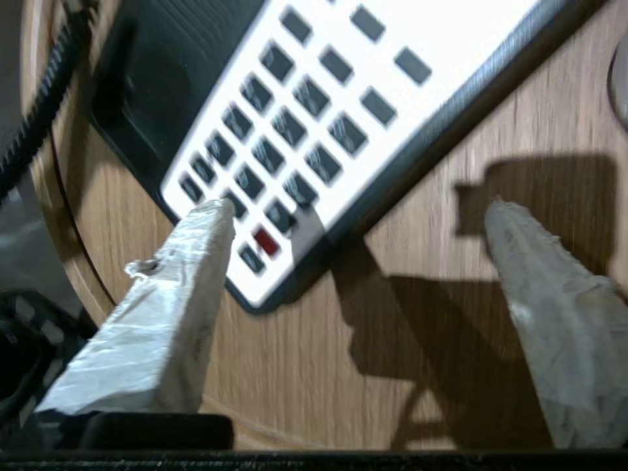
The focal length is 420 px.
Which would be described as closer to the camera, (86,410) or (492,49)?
(86,410)

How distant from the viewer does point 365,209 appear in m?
0.168

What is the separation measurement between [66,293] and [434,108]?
513mm

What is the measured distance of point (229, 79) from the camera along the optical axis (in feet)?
0.601

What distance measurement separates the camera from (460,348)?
198 millimetres

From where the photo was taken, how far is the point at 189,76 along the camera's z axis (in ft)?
0.636

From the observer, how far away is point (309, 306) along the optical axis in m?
0.229

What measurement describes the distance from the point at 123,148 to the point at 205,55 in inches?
3.02

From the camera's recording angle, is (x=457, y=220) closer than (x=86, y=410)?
No

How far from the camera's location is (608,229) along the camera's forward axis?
0.168 metres

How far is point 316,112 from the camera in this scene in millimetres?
166

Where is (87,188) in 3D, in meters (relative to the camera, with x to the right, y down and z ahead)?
(-0.153, -0.032, 0.288)

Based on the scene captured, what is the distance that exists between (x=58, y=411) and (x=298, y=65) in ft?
0.462

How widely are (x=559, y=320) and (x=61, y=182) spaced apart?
31.1 centimetres

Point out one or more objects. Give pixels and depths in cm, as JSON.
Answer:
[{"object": "red button", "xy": [265, 241], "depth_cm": 19.2}]

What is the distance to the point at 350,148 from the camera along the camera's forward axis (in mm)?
162

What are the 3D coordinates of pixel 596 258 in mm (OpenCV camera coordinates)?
(117, 10, 171)

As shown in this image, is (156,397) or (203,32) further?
(203,32)
